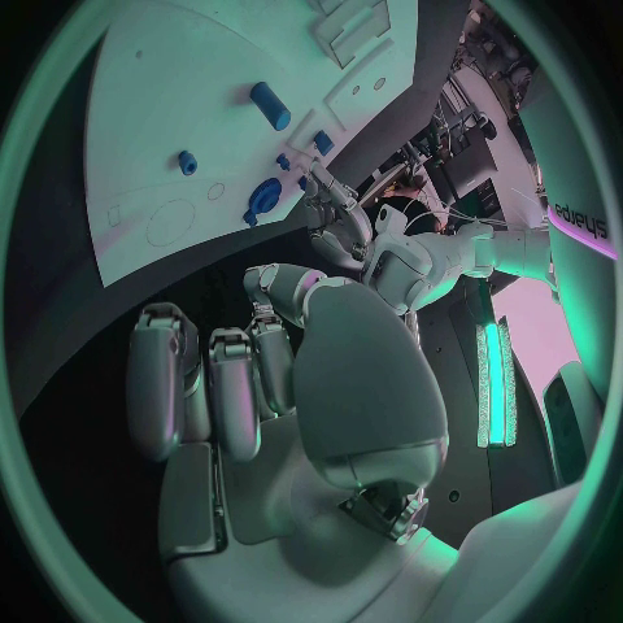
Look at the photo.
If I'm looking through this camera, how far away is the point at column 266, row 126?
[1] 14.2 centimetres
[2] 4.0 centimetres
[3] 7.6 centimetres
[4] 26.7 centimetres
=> 1
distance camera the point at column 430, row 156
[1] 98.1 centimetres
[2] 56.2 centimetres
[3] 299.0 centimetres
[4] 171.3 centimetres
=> 2
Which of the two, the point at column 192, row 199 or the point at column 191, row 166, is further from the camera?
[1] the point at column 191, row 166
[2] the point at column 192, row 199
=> 2
